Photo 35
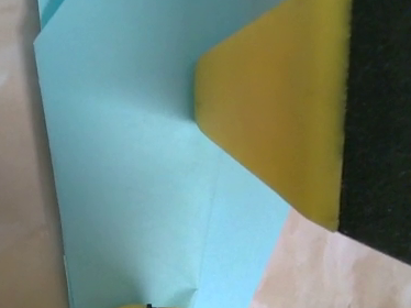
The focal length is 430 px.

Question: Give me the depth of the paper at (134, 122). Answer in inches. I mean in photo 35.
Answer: 3.7 inches

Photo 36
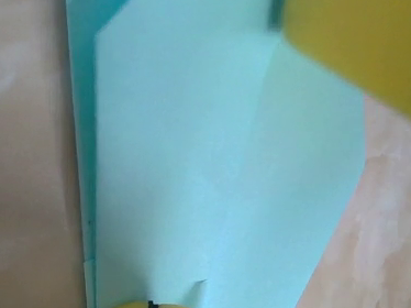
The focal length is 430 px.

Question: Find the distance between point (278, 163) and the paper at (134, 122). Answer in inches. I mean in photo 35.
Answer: 1.4 inches

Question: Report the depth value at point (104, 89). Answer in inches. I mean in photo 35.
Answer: 3.5 inches

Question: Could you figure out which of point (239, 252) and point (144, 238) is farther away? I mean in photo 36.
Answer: point (239, 252)

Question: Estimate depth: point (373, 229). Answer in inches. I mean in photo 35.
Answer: 2.5 inches

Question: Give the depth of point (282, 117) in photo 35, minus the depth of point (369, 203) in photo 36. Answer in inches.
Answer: -3.6 inches

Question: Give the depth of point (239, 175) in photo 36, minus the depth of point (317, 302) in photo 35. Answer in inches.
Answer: -2.4 inches

